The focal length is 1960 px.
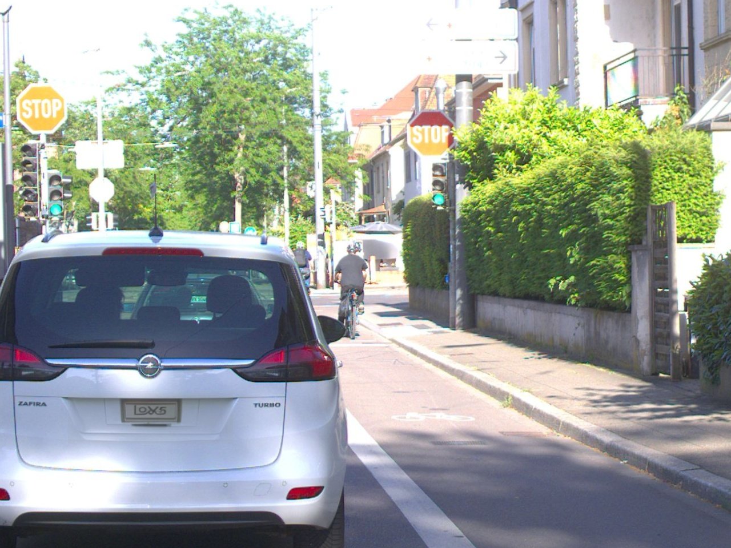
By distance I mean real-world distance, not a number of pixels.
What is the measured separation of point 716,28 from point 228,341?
3147cm

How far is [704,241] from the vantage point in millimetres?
21291

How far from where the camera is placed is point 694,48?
1629 inches

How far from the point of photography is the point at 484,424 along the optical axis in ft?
59.0

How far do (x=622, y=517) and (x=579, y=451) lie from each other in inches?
165

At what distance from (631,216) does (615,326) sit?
2356mm

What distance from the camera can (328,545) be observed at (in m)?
8.87

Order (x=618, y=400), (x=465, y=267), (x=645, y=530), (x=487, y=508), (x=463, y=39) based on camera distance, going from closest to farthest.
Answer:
(x=645, y=530) < (x=487, y=508) < (x=618, y=400) < (x=463, y=39) < (x=465, y=267)

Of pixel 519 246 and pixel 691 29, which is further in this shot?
pixel 691 29

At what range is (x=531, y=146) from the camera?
32.4m

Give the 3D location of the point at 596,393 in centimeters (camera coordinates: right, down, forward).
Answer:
(231, 119, 1957)

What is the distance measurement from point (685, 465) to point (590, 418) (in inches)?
151

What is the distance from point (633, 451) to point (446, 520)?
4.18 m

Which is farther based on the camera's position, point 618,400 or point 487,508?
point 618,400

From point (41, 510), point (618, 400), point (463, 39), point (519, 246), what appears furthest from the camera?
point (463, 39)

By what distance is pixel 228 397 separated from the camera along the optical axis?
8436mm

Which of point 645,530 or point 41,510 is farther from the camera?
point 645,530

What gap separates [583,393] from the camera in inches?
774

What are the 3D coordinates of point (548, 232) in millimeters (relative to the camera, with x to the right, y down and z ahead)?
(2583, -585, 27611)

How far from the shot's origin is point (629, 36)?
139ft

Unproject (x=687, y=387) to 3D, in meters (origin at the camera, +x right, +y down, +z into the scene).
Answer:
(3.17, 1.11, 19.28)

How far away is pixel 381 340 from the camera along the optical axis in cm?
3294

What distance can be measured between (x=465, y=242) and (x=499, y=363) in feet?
45.7
